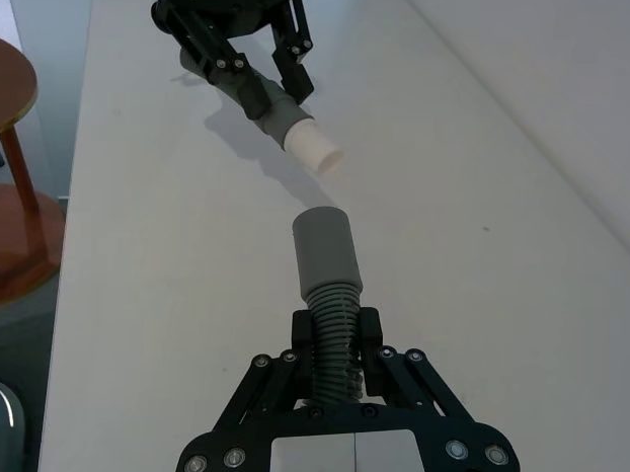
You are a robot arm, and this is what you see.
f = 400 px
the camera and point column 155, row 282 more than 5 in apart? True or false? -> true
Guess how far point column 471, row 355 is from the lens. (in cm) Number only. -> 25.9
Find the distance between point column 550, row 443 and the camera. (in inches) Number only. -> 9.1
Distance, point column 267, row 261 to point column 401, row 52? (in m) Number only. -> 0.399
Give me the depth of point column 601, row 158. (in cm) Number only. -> 44.6
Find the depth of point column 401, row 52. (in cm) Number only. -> 52.5
